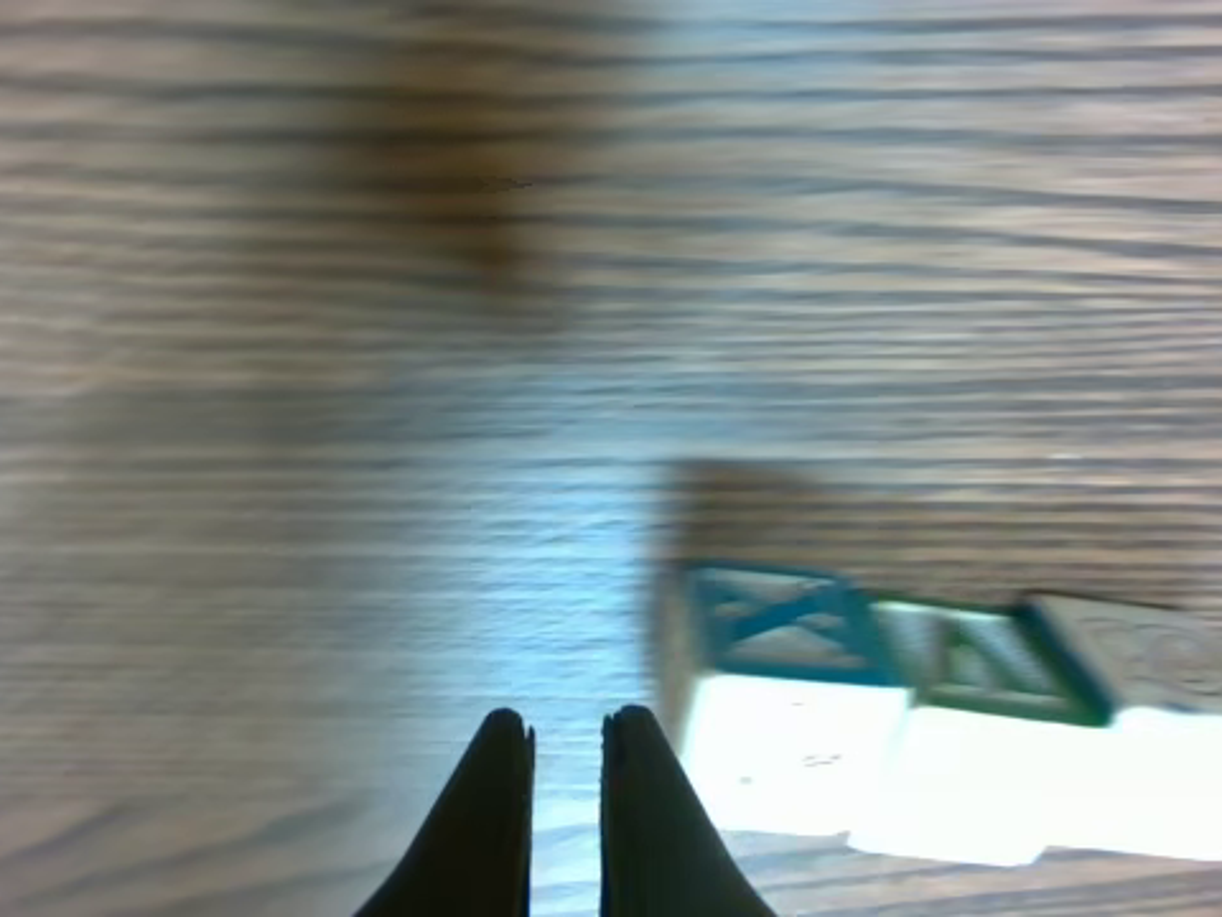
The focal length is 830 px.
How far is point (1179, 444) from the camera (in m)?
0.13
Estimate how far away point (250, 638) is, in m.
0.15
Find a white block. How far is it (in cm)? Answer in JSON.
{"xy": [1210, 750], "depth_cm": 12.1}
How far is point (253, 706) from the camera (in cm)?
15.8
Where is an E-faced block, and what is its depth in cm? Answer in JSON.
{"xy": [787, 699], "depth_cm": 11.8}
